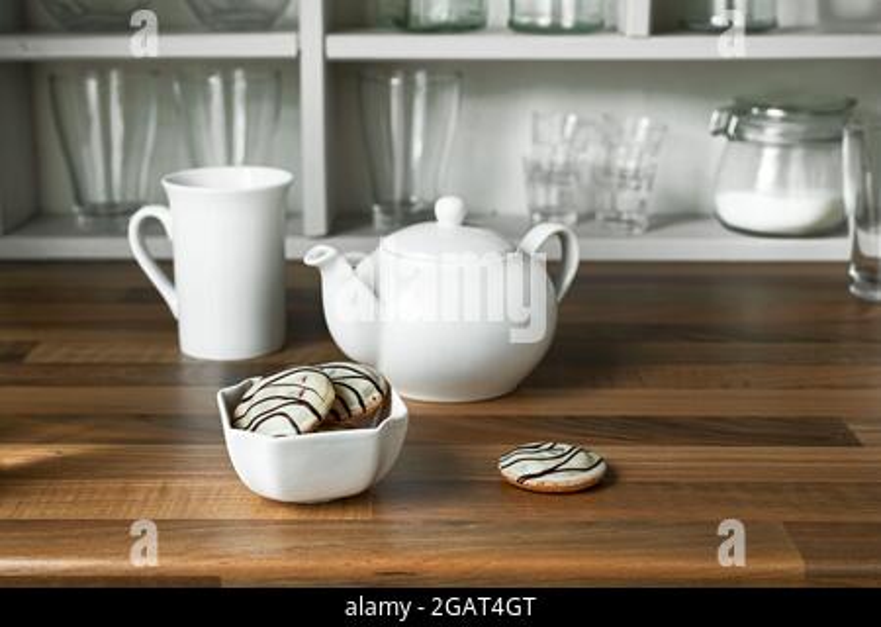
Operator: Grasp planning: width of the glass jar with lid seen at (782, 165)? Answer in a sentence.
Robot: In reality, the glass jar with lid seen at (782, 165) is 0.13 metres wide.
Operator: What's the range from the camera to the jar lid seen at (784, 118)? Answer in a sentence.
Robot: The jar lid seen at (784, 118) appears at a camera distance of 2.02 metres.
Operator: What does the drinking glass seen at (408, 138) measure across? Answer in a sentence.
Robot: To grasp the drinking glass seen at (408, 138), the gripper must open about 0.08 metres.
Operator: How wide does the white teapot measure? Answer in a sentence.
Robot: The physical width of the white teapot comes out to 0.17 metres.
Operator: Tell me the actual length of the drinking glass seen at (408, 138). Answer in a sentence.
Robot: The actual length of the drinking glass seen at (408, 138) is close to 0.14 metres.
Operator: Which one is closer to the lens, the white ceramic bowl or the drinking glass seen at (408, 138), in this image? Answer in a sentence.
Robot: Looking at the white ceramic bowl and the drinking glass seen at (408, 138), what sits nearer the lens is the white ceramic bowl.
